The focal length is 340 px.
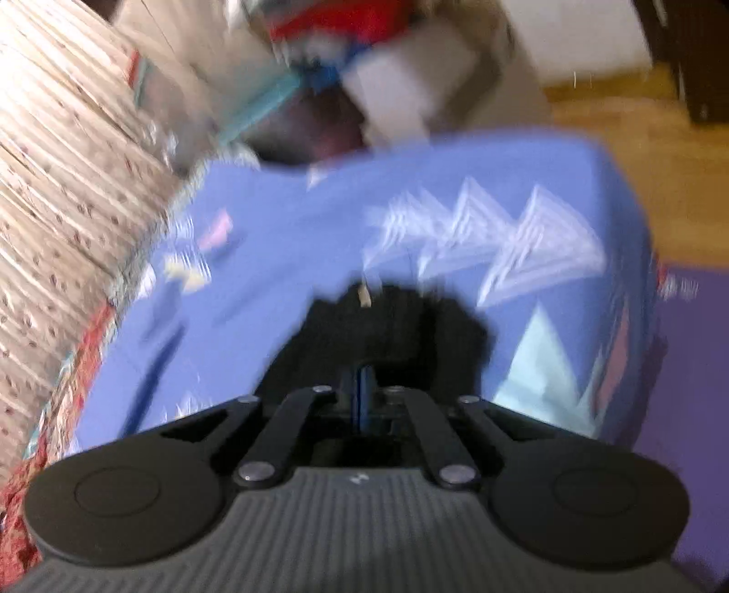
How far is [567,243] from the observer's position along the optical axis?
183 millimetres

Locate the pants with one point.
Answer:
[391,332]

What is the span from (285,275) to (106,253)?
1.15 metres

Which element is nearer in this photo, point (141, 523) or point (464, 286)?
point (141, 523)

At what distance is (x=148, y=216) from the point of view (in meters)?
1.15

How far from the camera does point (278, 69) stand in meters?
0.44

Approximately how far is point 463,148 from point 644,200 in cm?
81.6

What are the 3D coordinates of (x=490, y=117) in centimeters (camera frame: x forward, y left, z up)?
(46.5, -21.1, 29.3)

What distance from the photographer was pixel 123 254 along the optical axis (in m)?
1.10

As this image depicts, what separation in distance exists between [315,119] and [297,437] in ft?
1.85

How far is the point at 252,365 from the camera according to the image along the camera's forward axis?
0.31 meters

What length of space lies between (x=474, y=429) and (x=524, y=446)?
0.048 ft

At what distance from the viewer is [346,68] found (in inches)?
14.74

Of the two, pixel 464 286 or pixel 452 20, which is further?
pixel 452 20

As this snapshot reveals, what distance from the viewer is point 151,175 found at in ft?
3.60

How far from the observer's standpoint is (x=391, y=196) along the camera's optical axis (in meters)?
0.32

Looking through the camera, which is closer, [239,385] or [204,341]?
[239,385]

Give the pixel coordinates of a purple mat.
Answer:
(683, 387)

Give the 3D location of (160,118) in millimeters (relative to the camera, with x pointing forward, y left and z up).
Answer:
(914, 697, 629)

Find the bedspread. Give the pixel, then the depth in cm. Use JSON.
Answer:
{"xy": [291, 255], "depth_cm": 38.1}
